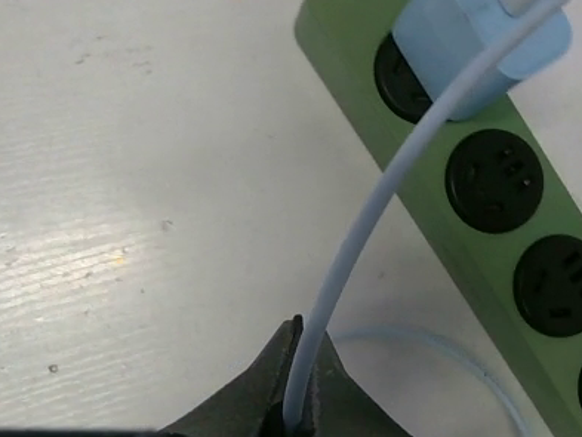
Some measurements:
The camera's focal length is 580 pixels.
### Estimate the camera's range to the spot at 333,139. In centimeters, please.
22.6cm

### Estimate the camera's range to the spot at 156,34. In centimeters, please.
22.2cm

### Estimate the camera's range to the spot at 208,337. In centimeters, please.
21.1cm

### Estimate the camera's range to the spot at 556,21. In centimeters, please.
16.3cm

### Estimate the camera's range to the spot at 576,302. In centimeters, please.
19.8cm

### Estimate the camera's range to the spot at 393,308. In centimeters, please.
22.1cm

